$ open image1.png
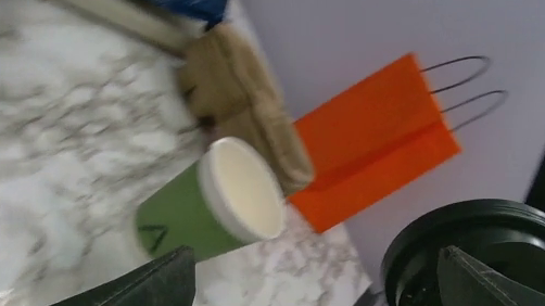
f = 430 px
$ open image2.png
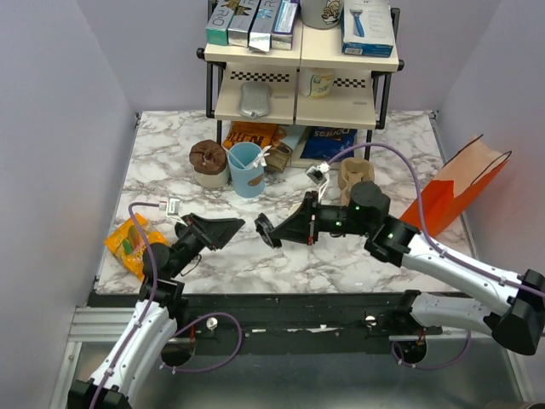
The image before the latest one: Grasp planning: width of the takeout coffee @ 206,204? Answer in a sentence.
Edge to edge, the takeout coffee @ 206,204 spans 74mm.
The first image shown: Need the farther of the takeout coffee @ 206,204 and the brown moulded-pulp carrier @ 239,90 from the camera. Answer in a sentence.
From the camera's viewpoint, the farther of the takeout coffee @ 206,204 and the brown moulded-pulp carrier @ 239,90 is the brown moulded-pulp carrier.
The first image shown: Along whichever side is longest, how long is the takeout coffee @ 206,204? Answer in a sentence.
The estimated length of the takeout coffee @ 206,204 is 124mm.
